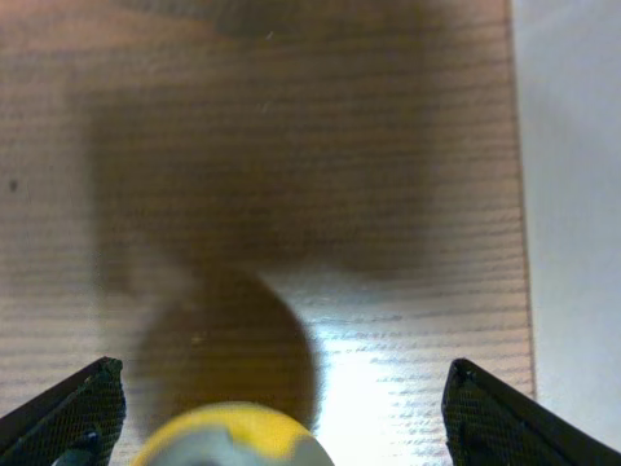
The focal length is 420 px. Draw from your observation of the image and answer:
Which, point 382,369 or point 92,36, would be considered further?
point 382,369

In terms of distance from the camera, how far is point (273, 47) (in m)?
0.113

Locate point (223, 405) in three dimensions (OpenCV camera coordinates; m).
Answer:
(-0.027, 0.052, 0.125)

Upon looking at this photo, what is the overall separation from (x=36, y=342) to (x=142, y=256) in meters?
0.041

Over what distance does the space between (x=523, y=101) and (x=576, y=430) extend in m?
0.087

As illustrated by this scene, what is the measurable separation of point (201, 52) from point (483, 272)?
0.335 ft

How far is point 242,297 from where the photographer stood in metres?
0.122

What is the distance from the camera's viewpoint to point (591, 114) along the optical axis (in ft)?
0.401

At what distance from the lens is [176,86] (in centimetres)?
11.2

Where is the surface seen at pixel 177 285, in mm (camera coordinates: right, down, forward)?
(-39, 15, 119)

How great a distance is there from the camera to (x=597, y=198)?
0.414 feet

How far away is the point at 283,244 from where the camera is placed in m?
0.121

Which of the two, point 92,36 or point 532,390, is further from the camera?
point 532,390

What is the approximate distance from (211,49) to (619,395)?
0.523 feet

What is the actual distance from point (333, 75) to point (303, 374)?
0.285 ft

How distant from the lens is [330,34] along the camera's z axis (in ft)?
0.376

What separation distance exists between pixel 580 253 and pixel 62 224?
0.490 feet

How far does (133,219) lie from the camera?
115mm

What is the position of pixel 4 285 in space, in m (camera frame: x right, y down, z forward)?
(-0.088, 0.015, 0.114)

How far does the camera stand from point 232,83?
11.3 cm

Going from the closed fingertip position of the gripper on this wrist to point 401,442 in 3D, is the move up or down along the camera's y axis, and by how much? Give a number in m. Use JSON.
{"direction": "down", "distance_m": 0.031}

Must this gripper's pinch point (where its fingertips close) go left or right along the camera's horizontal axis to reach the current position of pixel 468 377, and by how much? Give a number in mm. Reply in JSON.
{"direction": "right", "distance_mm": 41}

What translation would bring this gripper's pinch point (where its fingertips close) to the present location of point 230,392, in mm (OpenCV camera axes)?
(-16, 14, 30)

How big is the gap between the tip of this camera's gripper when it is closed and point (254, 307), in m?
0.031
